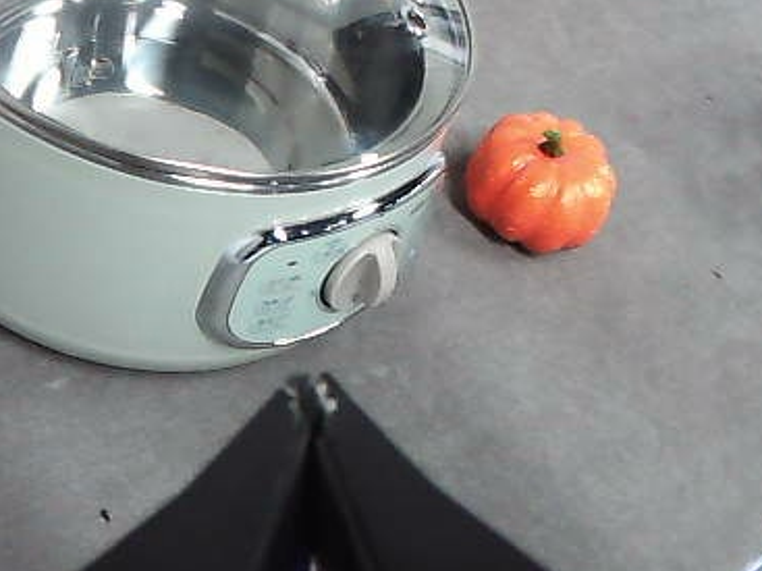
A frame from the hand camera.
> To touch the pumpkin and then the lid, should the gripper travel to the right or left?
left
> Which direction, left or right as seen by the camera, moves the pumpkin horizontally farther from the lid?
right
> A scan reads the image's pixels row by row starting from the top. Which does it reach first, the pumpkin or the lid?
the lid
